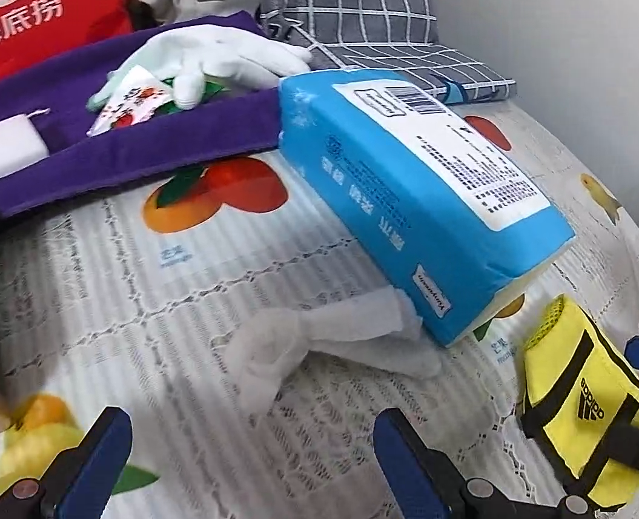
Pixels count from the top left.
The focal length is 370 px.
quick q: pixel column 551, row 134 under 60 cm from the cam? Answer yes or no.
Yes.
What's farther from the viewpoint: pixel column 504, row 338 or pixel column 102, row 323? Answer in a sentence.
Between pixel column 504, row 338 and pixel column 102, row 323, the more distant from the lens is pixel column 504, row 338.
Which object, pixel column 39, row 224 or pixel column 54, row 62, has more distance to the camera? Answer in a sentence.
Of pixel column 39, row 224 and pixel column 54, row 62, the one farther from the camera is pixel column 54, row 62.
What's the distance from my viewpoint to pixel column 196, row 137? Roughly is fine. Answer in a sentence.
Pixel column 196, row 137 has a depth from the camera of 20 cm.
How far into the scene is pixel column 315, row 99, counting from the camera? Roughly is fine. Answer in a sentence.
Pixel column 315, row 99 lies at roughly 18 cm from the camera.
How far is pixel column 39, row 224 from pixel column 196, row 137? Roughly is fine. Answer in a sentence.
Pixel column 196, row 137 lies at a distance from pixel column 39, row 224 of about 11 cm.
